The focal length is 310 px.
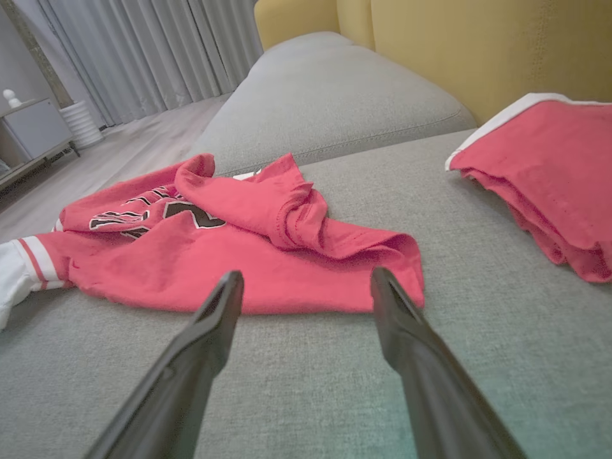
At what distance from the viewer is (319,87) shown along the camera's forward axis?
739mm

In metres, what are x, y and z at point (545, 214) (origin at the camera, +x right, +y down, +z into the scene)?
(0.128, -0.008, 0.168)

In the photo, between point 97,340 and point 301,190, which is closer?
point 97,340

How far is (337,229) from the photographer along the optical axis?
8.24 inches

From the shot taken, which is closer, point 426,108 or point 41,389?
point 41,389

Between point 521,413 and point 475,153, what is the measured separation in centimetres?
17.2

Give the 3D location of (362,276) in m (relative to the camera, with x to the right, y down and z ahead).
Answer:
(0.032, 0.027, 0.179)

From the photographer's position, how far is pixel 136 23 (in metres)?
3.03

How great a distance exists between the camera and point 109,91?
3.30 metres

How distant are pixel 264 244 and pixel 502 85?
1.573 ft

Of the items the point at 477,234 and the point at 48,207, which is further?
the point at 48,207

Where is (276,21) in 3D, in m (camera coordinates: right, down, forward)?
(-0.218, -1.517, 2.406)

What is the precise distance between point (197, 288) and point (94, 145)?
131.27 inches

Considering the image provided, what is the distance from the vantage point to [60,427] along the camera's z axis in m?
0.15

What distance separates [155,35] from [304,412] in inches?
149.90

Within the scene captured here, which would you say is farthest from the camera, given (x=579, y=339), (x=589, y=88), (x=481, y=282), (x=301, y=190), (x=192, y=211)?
(x=589, y=88)

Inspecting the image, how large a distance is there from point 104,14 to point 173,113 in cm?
104.2

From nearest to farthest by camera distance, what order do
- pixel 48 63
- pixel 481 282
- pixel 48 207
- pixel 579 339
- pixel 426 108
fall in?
pixel 579 339 < pixel 481 282 < pixel 426 108 < pixel 48 207 < pixel 48 63

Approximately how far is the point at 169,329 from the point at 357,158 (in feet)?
0.83

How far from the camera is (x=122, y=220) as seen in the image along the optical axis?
0.957 feet

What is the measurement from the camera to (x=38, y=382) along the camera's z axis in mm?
178

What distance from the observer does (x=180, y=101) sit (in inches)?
133.75

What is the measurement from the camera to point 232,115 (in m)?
0.76
